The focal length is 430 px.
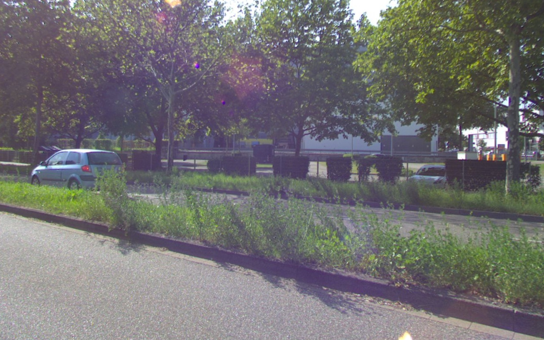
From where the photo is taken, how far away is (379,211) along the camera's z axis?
11890 mm

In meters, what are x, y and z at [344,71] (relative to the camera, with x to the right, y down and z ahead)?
(4.35, -5.80, 26.14)

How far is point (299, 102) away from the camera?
82.7 ft

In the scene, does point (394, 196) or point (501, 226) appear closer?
point (501, 226)

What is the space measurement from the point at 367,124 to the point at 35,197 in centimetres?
2165

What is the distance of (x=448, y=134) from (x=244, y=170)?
12429 millimetres

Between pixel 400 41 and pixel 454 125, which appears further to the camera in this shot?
pixel 454 125

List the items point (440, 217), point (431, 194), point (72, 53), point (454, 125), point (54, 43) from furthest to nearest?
point (54, 43)
point (72, 53)
point (454, 125)
point (431, 194)
point (440, 217)

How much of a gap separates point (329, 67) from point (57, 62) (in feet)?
56.8

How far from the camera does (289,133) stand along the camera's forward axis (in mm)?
29223

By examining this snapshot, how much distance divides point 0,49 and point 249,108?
56.4 ft

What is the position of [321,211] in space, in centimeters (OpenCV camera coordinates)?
(126, 103, 1140)

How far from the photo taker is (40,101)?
30.1 meters

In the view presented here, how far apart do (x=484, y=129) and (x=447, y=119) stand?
64.0 meters

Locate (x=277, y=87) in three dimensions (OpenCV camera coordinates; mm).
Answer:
(324, -4983, 26824)

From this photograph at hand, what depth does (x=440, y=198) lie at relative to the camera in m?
12.2

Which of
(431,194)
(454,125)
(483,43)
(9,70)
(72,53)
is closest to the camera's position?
(431,194)

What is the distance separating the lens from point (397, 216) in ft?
35.4

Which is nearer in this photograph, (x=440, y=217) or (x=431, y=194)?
(x=440, y=217)

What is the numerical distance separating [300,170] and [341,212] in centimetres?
1413

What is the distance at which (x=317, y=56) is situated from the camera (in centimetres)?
2681

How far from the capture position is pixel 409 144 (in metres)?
78.3

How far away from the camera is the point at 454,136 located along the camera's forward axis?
66.4 ft
